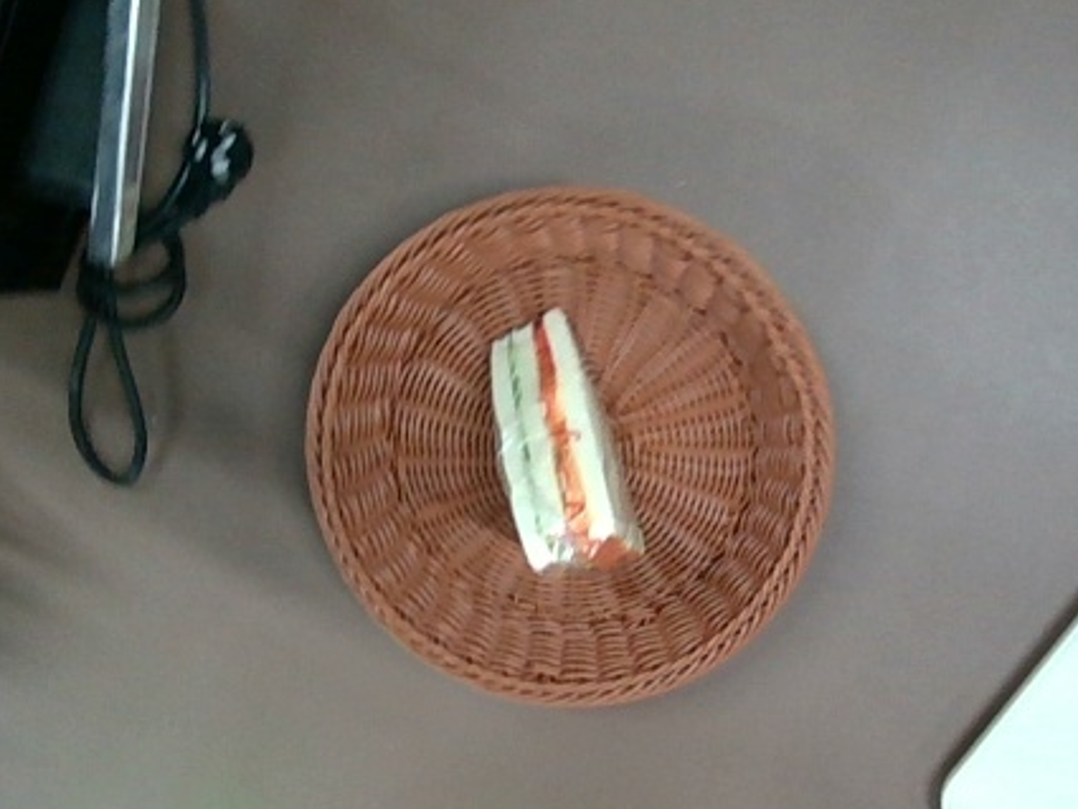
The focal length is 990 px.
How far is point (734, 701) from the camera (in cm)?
63.7
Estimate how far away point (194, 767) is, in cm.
67.5
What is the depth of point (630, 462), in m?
0.576
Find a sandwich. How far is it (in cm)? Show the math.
Position in the image: (561, 440)
Edges: (497, 462), (606, 428)
Apparent size = √((606 − 497)² + (462 − 428)²) = 114 px
Real size ≈ 6.0 cm
Depth = focal length × real size ÷ apparent size = 990 × 6.0 ÷ 114 = 52.1 cm
